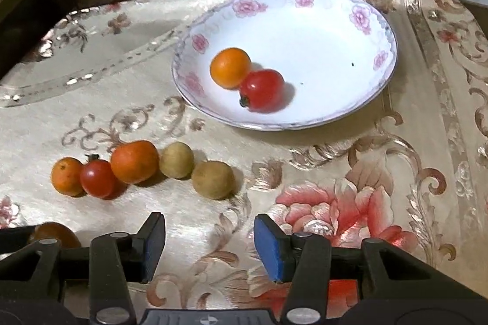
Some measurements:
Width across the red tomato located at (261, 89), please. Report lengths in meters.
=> 0.030 m
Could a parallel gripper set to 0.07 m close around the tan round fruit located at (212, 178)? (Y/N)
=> Y
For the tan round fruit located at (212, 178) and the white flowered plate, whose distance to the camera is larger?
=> the white flowered plate
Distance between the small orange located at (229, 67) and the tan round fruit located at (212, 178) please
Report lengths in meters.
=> 0.090 m
